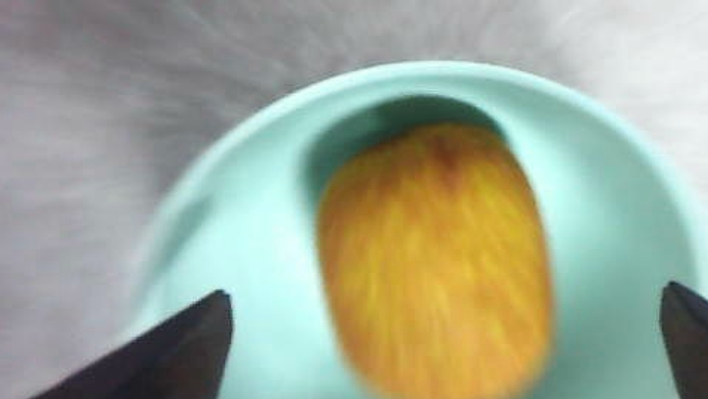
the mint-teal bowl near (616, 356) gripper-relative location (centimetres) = right by 5; down by 6; forward by 6
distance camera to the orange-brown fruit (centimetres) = 14
